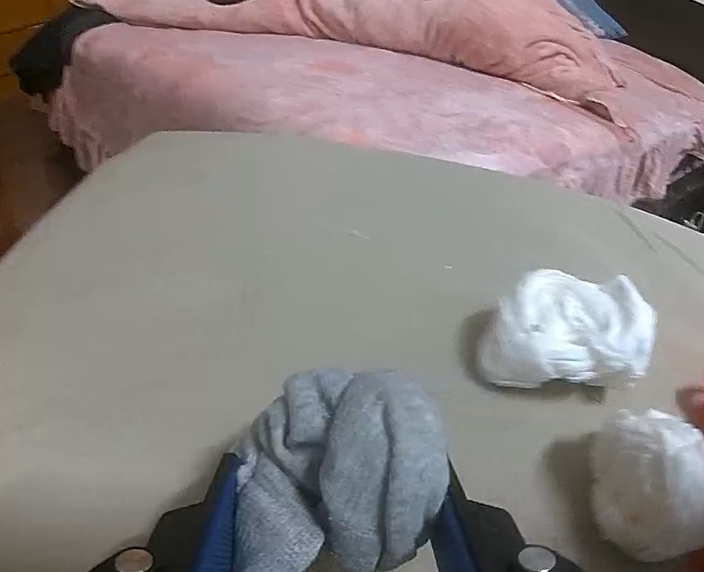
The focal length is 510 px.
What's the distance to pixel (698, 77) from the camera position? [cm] 160.8 cm from the camera.
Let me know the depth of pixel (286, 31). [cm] Around 98.6 cm.
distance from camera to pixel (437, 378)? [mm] The depth is 205 mm.
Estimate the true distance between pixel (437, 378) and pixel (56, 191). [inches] 61.3 in or so.
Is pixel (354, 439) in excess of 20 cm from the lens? no
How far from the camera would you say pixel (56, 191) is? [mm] Looks like 1378 mm.
